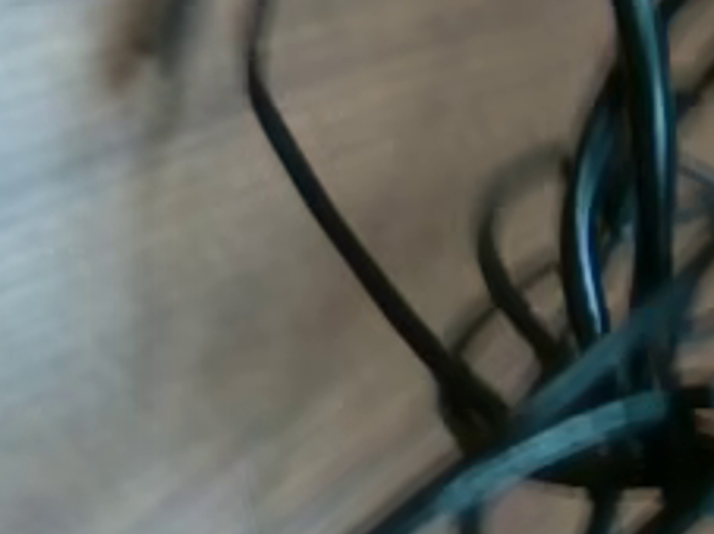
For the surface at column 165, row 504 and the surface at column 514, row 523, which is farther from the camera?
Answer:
the surface at column 514, row 523
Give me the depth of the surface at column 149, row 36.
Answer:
27.1 cm
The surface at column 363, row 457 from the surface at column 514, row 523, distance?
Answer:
6.0 cm
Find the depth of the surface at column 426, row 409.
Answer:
31.1 cm
